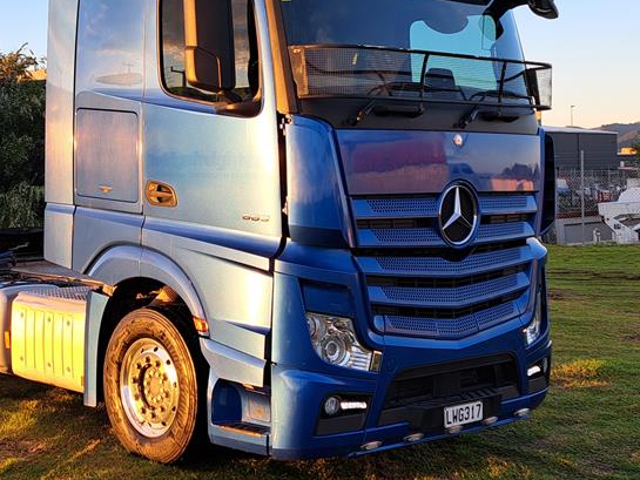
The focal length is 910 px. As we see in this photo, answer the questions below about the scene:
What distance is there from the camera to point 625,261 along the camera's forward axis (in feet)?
73.2

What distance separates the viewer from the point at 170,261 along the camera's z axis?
17.8ft

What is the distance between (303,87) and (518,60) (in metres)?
1.85

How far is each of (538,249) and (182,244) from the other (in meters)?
2.39

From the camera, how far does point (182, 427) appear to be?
17.7 feet

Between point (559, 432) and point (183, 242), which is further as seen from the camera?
point (559, 432)

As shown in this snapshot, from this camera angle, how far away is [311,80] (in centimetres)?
499

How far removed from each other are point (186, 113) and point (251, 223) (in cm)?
85

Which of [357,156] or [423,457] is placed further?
[423,457]

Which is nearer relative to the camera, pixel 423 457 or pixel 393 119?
pixel 393 119

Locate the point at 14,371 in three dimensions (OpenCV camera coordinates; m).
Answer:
(-2.35, 1.02, 6.81)

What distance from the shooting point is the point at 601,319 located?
12884mm

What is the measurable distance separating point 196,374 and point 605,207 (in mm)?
26899

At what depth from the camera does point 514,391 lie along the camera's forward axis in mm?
5798

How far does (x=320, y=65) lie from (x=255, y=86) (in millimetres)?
371

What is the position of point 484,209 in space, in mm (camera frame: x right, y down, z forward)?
(950, -188, 5630)

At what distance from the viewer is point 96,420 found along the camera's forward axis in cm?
685

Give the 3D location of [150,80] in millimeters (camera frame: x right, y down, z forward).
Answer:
(-1056, -1004, 5598)

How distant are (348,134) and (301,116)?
0.28m

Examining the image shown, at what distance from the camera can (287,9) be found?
16.7 ft

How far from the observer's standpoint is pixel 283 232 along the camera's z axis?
4908mm
